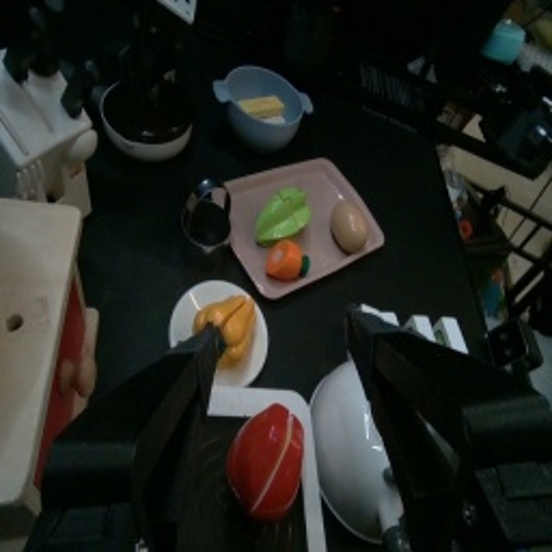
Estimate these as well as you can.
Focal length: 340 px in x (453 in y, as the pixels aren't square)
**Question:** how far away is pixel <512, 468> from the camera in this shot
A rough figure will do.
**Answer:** 7 cm.

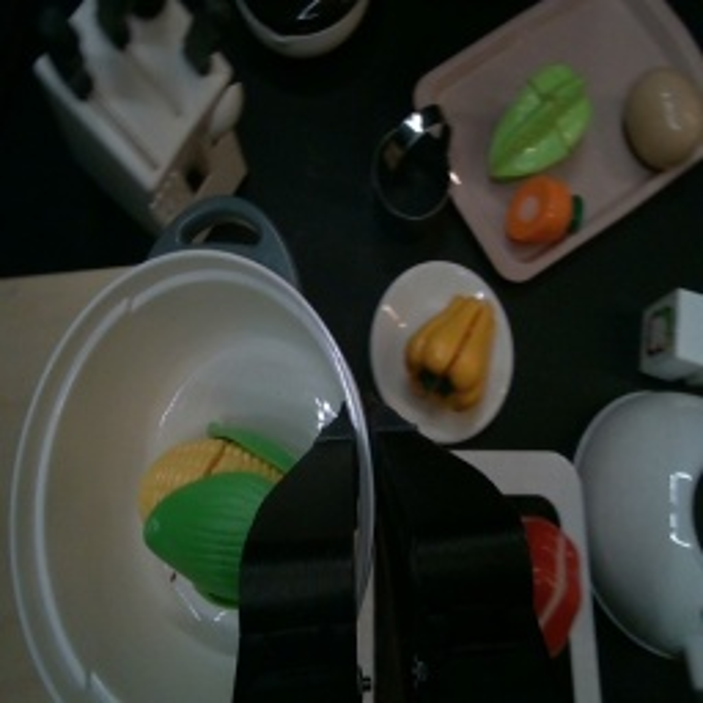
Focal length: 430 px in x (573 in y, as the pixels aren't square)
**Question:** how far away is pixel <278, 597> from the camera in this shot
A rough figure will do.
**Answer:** 7 cm.

